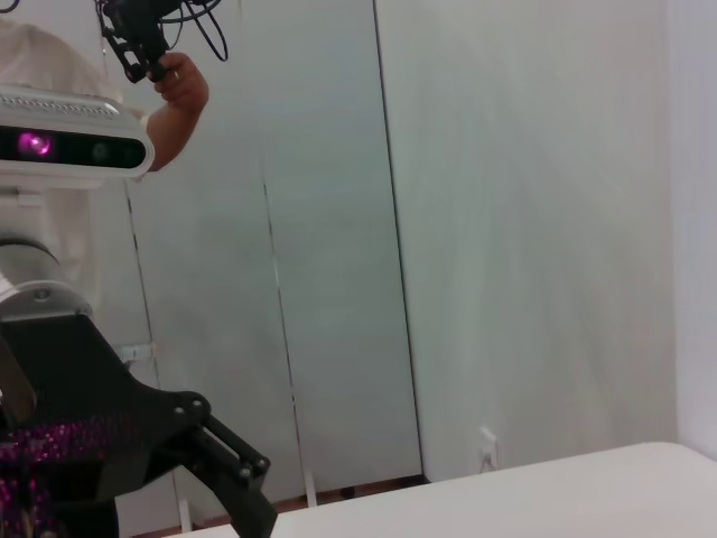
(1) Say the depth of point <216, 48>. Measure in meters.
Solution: 1.66
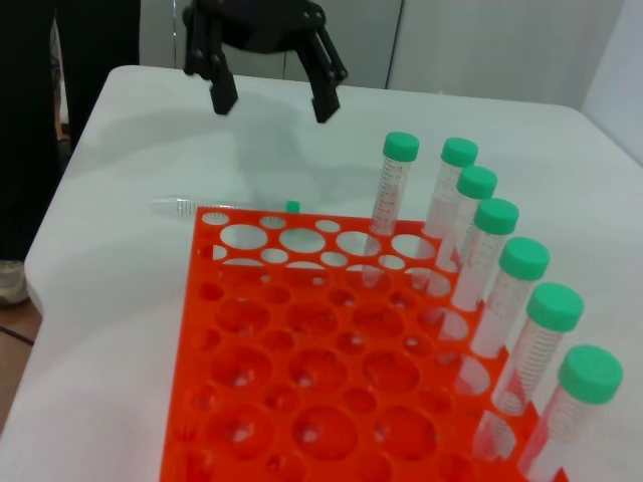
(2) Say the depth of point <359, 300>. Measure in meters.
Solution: 0.35
